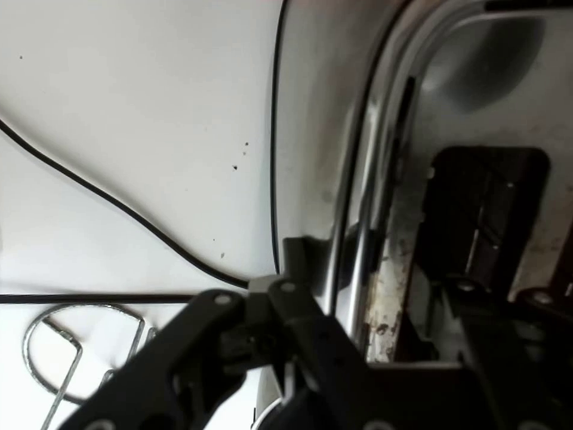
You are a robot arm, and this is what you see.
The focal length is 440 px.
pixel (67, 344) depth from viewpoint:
37.9 centimeters
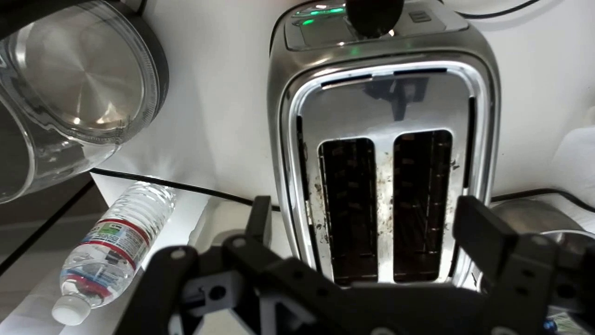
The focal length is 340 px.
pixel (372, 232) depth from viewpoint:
25.9 centimeters
